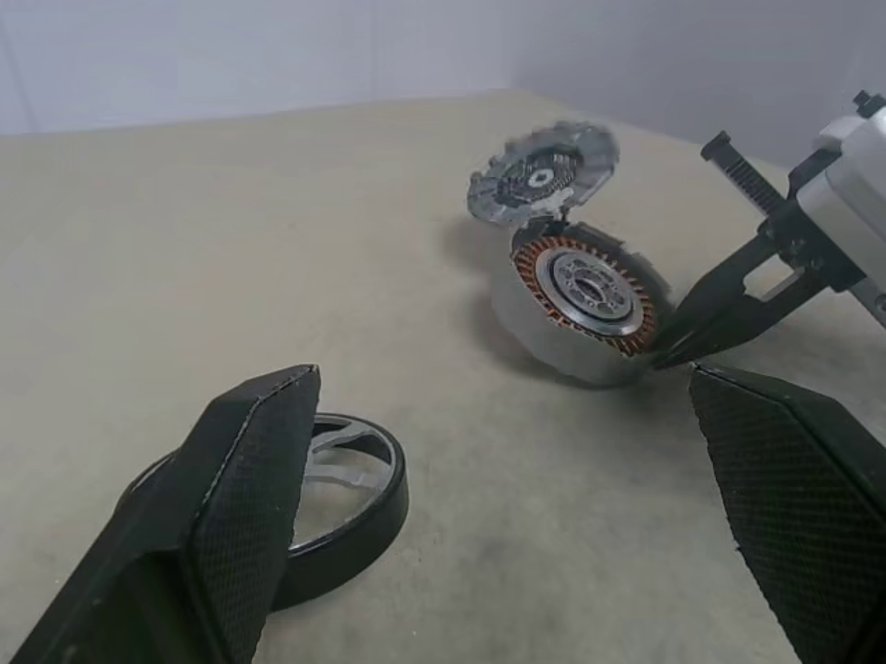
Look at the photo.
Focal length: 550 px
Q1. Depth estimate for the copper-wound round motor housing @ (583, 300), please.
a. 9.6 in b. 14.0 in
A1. a

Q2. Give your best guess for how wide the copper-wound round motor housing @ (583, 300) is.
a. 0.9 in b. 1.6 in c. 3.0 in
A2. c

